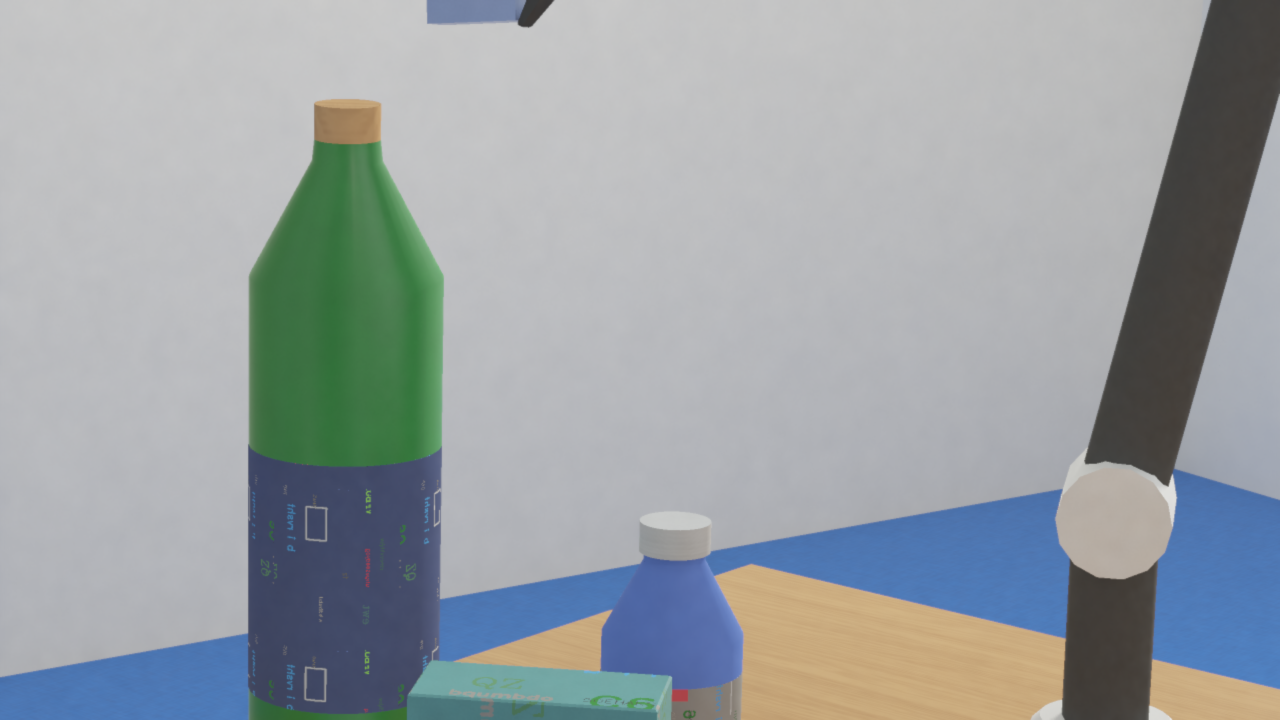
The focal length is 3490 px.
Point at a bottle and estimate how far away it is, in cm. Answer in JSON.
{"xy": [678, 621], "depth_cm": 144.0}
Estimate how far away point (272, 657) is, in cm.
157.7
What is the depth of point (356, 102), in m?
1.560
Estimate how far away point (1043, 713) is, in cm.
161.3
